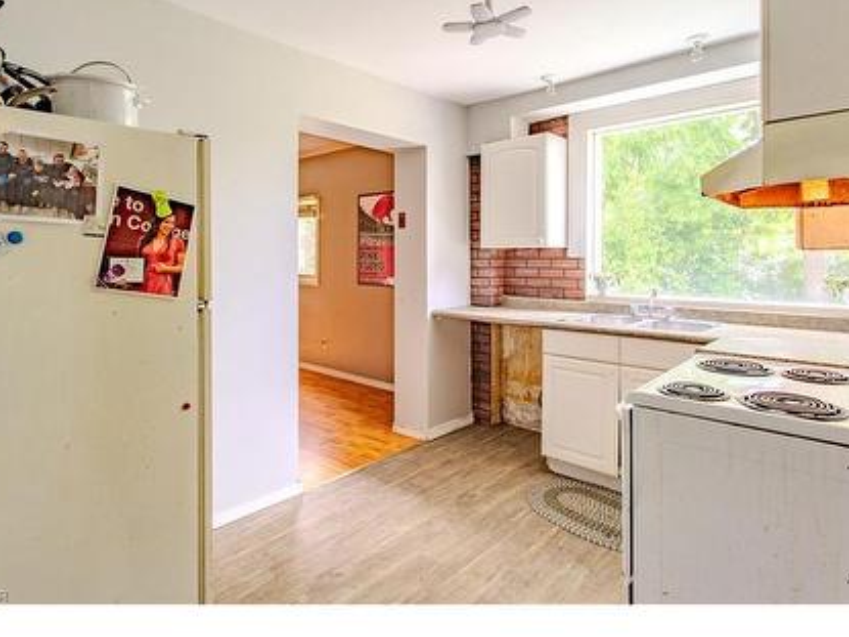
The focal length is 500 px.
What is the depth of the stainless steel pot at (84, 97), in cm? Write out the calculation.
Edges: (9, 102), (138, 123)
True span ≈ 36.2 cm
Span in pixels = √((138 - 9)² + (123 - 102)²) = 131 px
Depth = focal length × true span / span in pixels = 500 × 36.2 / 131 = 138.2 cm
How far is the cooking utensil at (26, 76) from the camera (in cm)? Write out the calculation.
Edges: (1, 66), (50, 85)
True span ≈ 14.7 cm
Span in pixels = √((50 - 1)² + (85 - 66)²) = 53 px
Depth = focal length × true span / span in pixels = 500 × 14.7 / 53 = 138.7 cm
